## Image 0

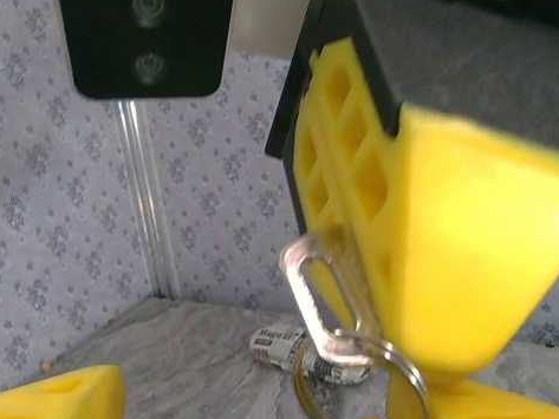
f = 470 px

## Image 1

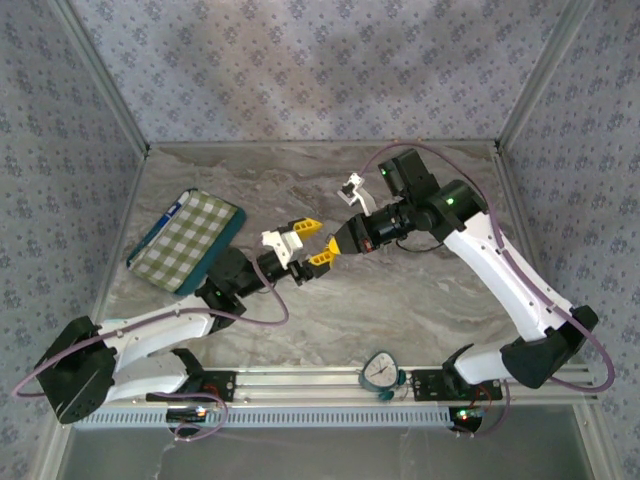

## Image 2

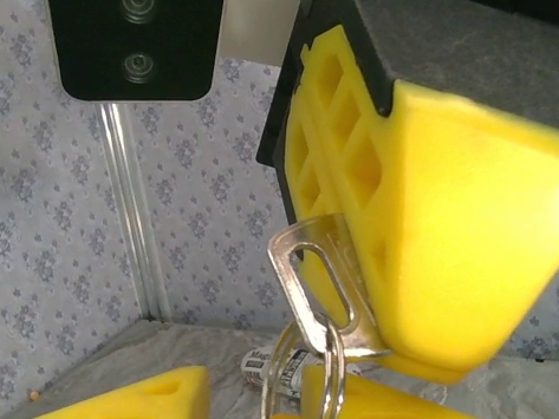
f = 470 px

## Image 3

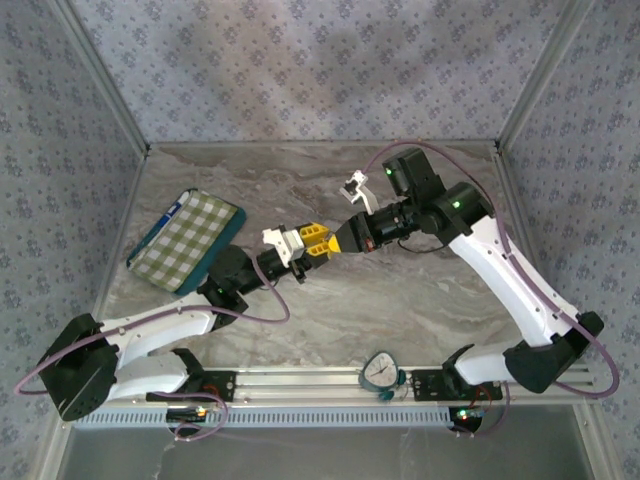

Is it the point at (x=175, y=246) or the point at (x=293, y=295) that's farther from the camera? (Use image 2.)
point at (x=175, y=246)
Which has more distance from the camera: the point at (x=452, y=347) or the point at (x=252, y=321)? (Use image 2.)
point at (x=252, y=321)
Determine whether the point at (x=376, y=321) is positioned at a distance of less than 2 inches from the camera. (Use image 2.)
no
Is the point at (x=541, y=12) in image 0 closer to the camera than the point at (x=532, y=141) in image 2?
no
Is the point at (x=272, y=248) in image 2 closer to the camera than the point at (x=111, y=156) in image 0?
yes
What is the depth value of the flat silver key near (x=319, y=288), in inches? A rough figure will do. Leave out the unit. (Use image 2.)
3
